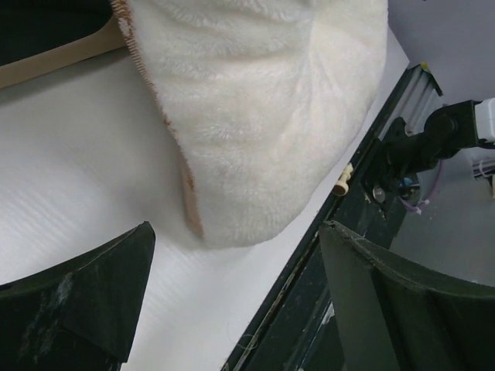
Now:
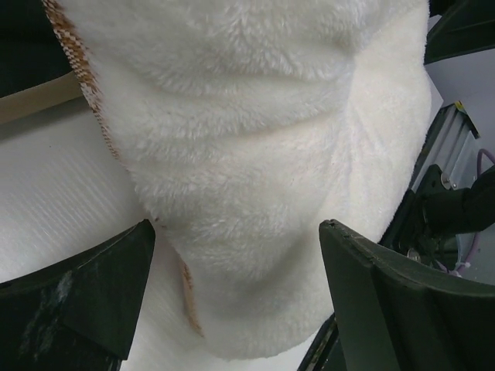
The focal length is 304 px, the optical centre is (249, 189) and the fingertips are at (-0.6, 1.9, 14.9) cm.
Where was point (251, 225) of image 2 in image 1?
[237, 129]
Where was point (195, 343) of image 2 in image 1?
[195, 246]
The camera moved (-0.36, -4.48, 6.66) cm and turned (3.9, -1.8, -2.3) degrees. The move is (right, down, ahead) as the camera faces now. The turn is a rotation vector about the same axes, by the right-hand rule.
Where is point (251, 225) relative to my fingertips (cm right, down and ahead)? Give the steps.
Match in image 1: (237, 129)
Lens distortion: small
Without the rotation = (237, 129) rotated by (-3.9, 1.8, 2.3) degrees = (249, 150)
Shift in y = 150 - 225 = -75 px
Pixels from centre = 150 - 189 = -39 px
Depth = (focal length × move down - pixels from centre × move ahead) / shift = (304 × (-4.48) - (-39) × 6.66) / (-75) = (-1361.92 - (-259.74)) / (-75) = -1102.18 / (-75) = 14.7 cm
Right of the camera = (x - centre x) × depth / focal length = (251 - 249) × 14.7 / 304 = 0.1 cm
Down from the camera = (y - centre y) × depth / focal length = (225 - 189) × 14.7 / 304 = 1.7 cm
Offset = (right, down, depth) - fingertips = (0.1, 1.7, 14.7) - (-0.6, 1.9, 14.9) = (0.7, -0.2, -0.2) cm
If I closed now, would that point be between the fingertips? yes
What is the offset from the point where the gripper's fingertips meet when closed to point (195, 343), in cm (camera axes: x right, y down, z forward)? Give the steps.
Match in image 1: (195, 246)
Lens distortion: small
Without the rotation = (195, 246) rotated by (-3.9, 1.8, 2.3) degrees = (201, 265)
Shift in y = 265 - 343 = -78 px
Pixels from centre = 265 - 189 = 76 px
Depth = (focal length × move down - pixels from centre × move ahead) / shift = (304 × (-4.48) - 76 × 6.66) / (-78) = (-1361.92 - 506.16) / (-78) = -1868.08 / (-78) = 23.9 cm
Right of the camera = (x - centre x) × depth / focal length = (195 - 249) × 23.9 / 304 = -4.2 cm
Down from the camera = (y - centre y) × depth / focal length = (343 - 189) × 23.9 / 304 = 12.1 cm
Offset = (right, down, depth) - fingertips = (-4.2, 12.1, 23.9) - (-0.6, 1.9, 14.9) = (-3.6, 10.2, 9.0) cm
If I closed now, would that point be between the fingertips? no
